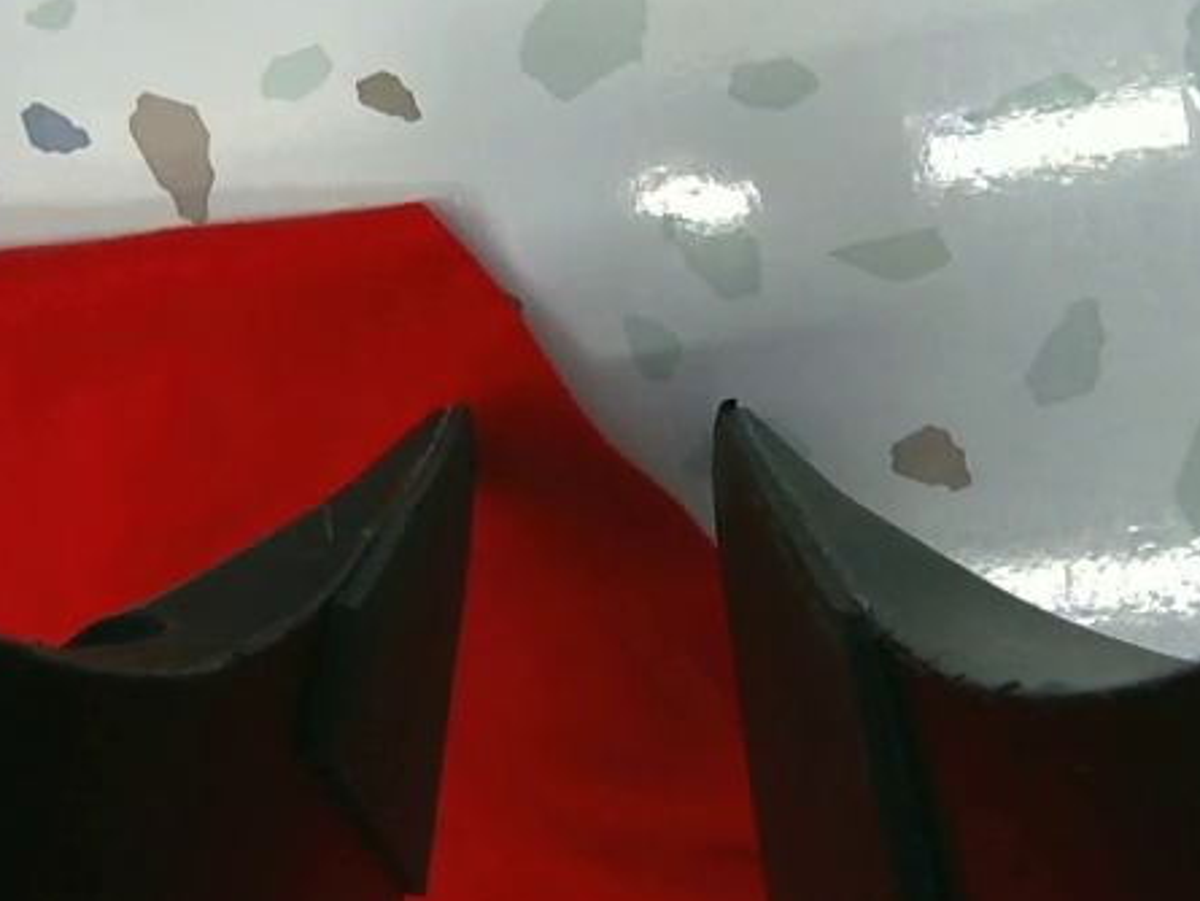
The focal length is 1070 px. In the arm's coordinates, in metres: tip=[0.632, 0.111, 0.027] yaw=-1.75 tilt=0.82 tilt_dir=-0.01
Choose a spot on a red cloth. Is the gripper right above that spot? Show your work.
Red cloth: pixel (22, 438)
Going straight down, the gripper lands at: (594, 427)
Error right in the picture ≈ -0.094 m
Error up in the picture ≈ -0.005 m
Picture right, in the arm's axes = (cos(yaw), sin(yaw)) = (cos(-1.75), sin(-1.75)) = (-0.178, -0.984)
Picture up, in the arm's axes = (-sin(yaw), cos(yaw)) = (0.984, -0.178)
Move = error right × picture right + error up × picture up = -0.094 × (-0.178, -0.984) + (-0.005) × (0.984, -0.178) = (0.012, 0.093) m
New position = tip + move = (0.632, 0.111) + (0.012, 0.093) = (0.644, 0.204) m
Length of the move = √(0.012² + 0.093²) = 0.094 m
Lined up (within 0.02 m)? 0.094 ≥ 0.02, so no
